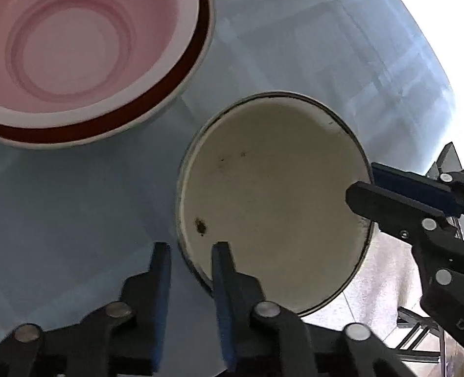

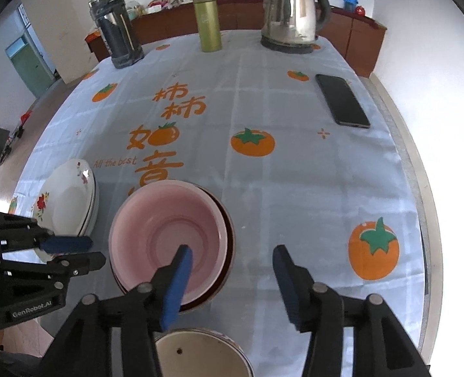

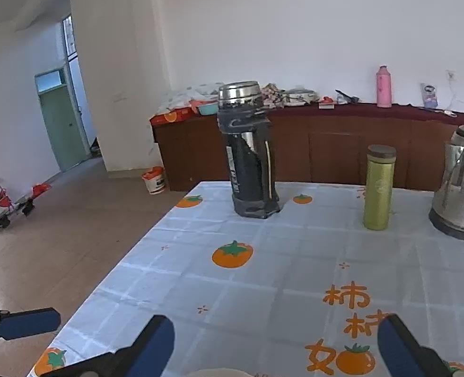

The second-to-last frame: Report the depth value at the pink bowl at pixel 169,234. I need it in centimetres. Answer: 21.4 cm.
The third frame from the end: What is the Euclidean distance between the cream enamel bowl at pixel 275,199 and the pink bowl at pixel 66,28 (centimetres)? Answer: 15.7 cm.
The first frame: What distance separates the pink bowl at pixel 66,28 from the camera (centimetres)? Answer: 13.2 cm.
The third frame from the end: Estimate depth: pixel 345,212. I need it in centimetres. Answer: 15.7 cm.
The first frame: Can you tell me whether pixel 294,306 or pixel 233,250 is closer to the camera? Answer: Pixel 294,306.
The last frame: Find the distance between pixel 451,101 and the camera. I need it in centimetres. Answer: 190.9 cm.
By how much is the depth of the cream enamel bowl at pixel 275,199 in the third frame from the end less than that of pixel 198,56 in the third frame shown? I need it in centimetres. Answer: 265.5 cm.
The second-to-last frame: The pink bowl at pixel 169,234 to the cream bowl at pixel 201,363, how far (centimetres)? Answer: 15.9 cm.
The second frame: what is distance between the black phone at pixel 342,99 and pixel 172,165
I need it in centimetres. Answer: 33.4 cm.
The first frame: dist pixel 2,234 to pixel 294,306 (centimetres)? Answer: 16.0 cm.
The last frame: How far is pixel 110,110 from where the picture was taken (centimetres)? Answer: 363.2 cm.
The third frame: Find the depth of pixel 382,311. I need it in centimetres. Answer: 38.6 cm.
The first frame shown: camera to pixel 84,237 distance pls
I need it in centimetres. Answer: 14.5 cm.
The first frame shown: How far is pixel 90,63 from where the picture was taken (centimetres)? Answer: 13.7 cm.
